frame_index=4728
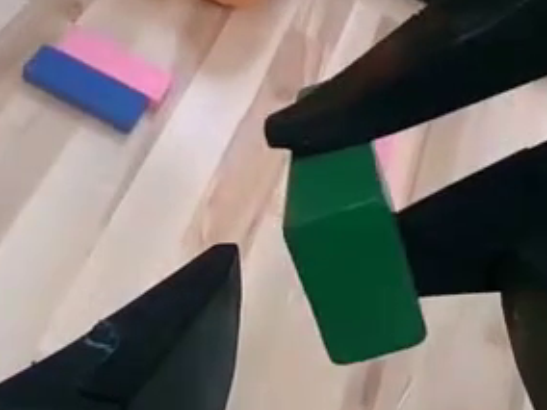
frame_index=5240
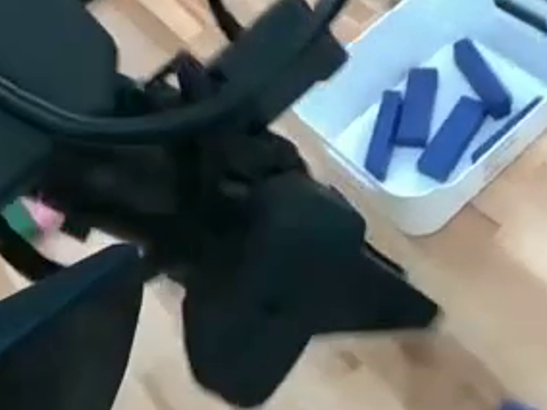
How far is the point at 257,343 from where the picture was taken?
The point at 257,343 has a depth from the camera of 0.176m.
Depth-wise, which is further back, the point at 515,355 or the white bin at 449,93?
Between the point at 515,355 and the white bin at 449,93, the greater distance from the camera belongs to the white bin at 449,93.
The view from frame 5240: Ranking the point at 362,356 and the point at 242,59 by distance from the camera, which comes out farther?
Depth comparison of the point at 362,356 and the point at 242,59: the farther is the point at 362,356.
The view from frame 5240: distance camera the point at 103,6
In camera coordinates, the point at 103,6 has a depth of 0.714m.
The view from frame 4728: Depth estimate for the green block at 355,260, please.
The depth of the green block at 355,260 is 0.084m.
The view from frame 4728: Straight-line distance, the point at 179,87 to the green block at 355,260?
The direct distance between the point at 179,87 and the green block at 355,260 works out to 0.385m.
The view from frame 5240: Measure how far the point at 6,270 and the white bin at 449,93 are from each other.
The point at 6,270 and the white bin at 449,93 sit about 0.415m from each other.
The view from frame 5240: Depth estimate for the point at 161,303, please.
The distance from the camera to the point at 161,303 comes out to 0.512m.
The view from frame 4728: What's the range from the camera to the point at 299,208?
The point at 299,208 appears at a camera distance of 0.087m.
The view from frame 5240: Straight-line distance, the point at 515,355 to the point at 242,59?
In the real scene, the point at 515,355 and the point at 242,59 are separated by 0.300m, point to point.
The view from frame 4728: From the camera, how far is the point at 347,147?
From where the picture was taken, the point at 347,147 is about 0.102m away.
